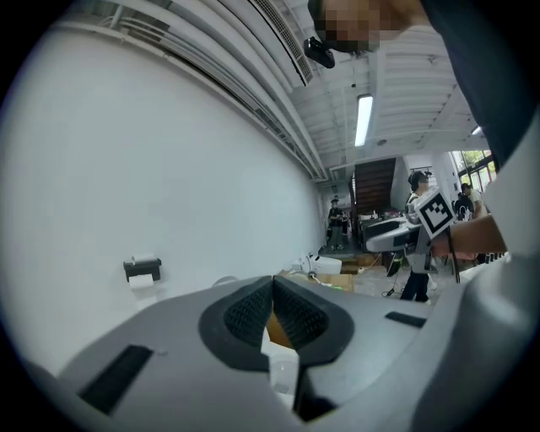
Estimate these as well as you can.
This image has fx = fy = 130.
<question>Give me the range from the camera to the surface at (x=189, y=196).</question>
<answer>It's roughly 0.70 m from the lens.</answer>
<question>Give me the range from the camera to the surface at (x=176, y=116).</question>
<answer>It's roughly 0.61 m from the lens.</answer>
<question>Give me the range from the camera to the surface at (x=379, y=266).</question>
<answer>It's roughly 2.29 m from the lens.</answer>
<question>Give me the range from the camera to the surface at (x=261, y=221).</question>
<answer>It's roughly 1.31 m from the lens.</answer>
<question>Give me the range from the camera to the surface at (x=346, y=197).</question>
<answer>It's roughly 4.22 m from the lens.</answer>
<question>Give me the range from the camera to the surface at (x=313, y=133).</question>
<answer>It's roughly 2.03 m from the lens.</answer>
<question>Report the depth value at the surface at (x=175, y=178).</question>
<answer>Estimated at 0.63 m.</answer>
